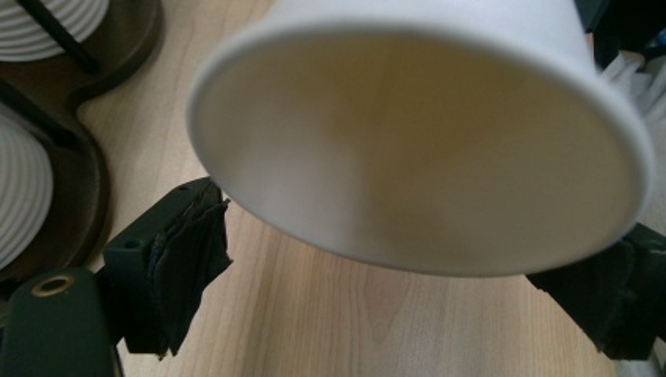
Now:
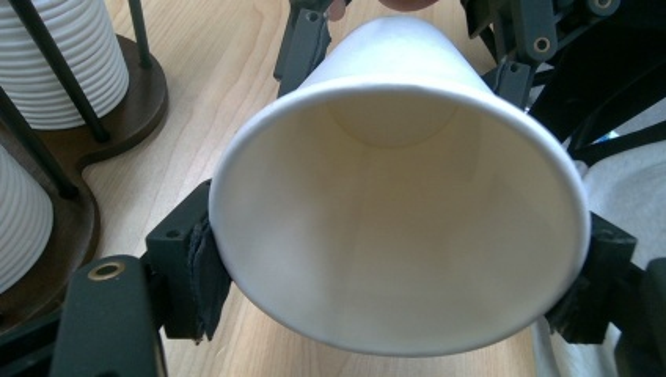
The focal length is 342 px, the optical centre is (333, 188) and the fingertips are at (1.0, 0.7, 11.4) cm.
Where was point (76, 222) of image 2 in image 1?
[79, 173]
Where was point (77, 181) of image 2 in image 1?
[71, 124]
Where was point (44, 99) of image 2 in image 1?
[3, 23]
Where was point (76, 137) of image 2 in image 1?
[57, 69]
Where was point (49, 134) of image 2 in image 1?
[22, 67]
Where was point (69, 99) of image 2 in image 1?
[34, 21]
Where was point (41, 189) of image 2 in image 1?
[30, 137]
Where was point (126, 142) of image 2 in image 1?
[120, 70]
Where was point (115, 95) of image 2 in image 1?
[93, 10]
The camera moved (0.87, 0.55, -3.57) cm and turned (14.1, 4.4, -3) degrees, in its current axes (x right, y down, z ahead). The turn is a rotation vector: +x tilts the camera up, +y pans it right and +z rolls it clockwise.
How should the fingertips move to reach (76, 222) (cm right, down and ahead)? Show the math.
In image 1: (79, 173)
Lens distortion: small
Corrected for the turn = (79, 173) rotated by (-14.1, -4.4, 3) degrees = (30, 245)
Disparity in x = 30 - 76 = -46 px
Pixels from centre = 30 - 333 = -303 px
Depth = (focal length * move right - pixels from centre * move ahead) / disparity = (342 * 0.87 - (-303) * (-3.57)) / (-46) = (297.54 - 1081.71) / (-46) = -784.17 / (-46) = 17.0 cm
Right of the camera = (x - centre x) * depth / focal length = (76 - 333) * 17.0 / 342 = -12.8 cm
Down from the camera = (y - centre y) * depth / focal length = (222 - 188) * 17.0 / 342 = 1.7 cm
Offset = (right, down, depth) - fingertips = (-12.8, 1.7, 17.0) - (1.0, 0.7, 11.4) = (-13.8, 1.0, 5.6) cm
Between the fingers? no
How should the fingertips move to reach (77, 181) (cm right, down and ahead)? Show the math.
In image 1: (71, 124)
Lens distortion: small
Corrected for the turn = (71, 124) rotated by (-14.1, -4.4, 3) degrees = (35, 193)
Disparity in x = 35 - 77 = -42 px
Pixels from centre = 35 - 333 = -298 px
Depth = (focal length * move right - pixels from centre * move ahead) / disparity = (342 * 0.87 - (-298) * (-3.57)) / (-42) = (297.54 - 1063.86) / (-42) = -766.32 / (-42) = 18.2 cm
Right of the camera ≈ -13.8 cm
Down from the camera ≈ -0.4 cm
Offset = (right, down, depth) - fingertips = (-13.8, -0.4, 18.2) - (1.0, 0.7, 11.4) = (-14.8, -1.1, 6.8) cm
Between the fingers? no
